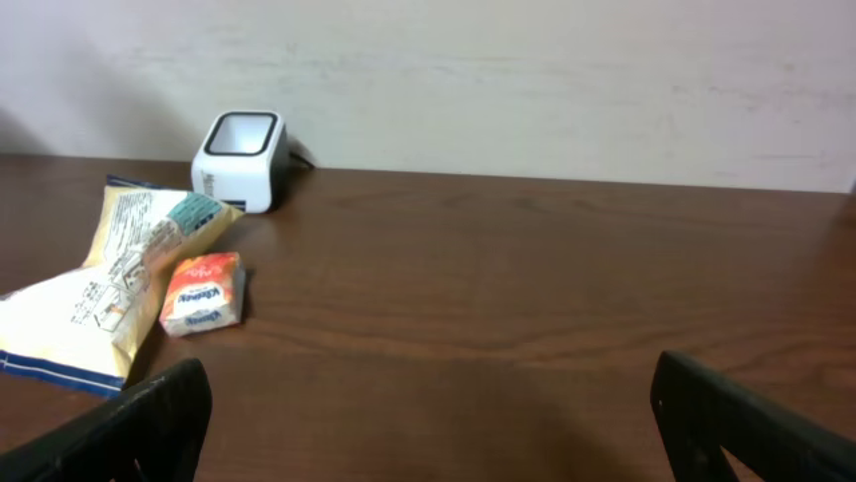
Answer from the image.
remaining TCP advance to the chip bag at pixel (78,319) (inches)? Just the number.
6
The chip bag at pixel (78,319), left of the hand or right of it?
left
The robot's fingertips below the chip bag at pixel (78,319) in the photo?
yes
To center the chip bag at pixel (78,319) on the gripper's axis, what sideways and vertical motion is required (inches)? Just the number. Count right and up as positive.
(-9, -4)
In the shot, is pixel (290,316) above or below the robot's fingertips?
above
